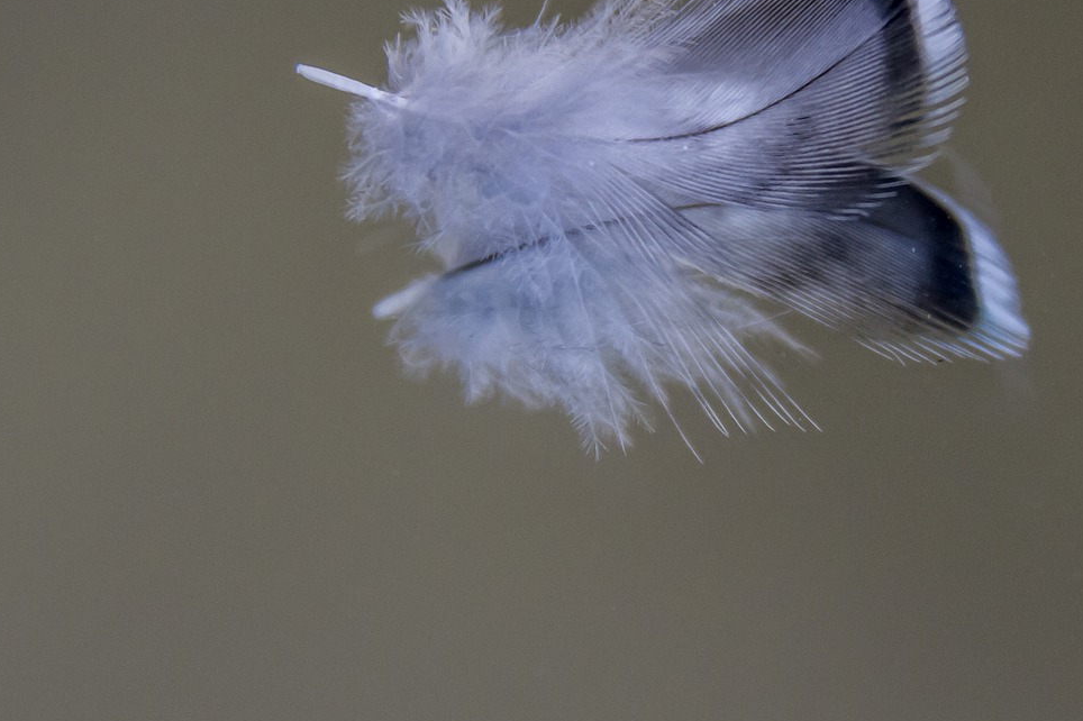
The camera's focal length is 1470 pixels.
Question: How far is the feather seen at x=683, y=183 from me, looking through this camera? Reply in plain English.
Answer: 0.094 meters or so.

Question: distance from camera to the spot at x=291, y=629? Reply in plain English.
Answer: Depth: 0.102 meters.

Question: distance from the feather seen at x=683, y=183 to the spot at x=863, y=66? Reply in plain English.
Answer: My estimate is 0.014 meters.

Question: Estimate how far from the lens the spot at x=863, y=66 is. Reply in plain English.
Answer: It's roughly 0.093 meters from the lens.

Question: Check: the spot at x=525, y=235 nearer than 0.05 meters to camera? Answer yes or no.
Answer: no

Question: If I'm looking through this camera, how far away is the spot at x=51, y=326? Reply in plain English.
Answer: 0.104 meters or so.

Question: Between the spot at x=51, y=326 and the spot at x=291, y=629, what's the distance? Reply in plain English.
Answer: ~0.027 meters

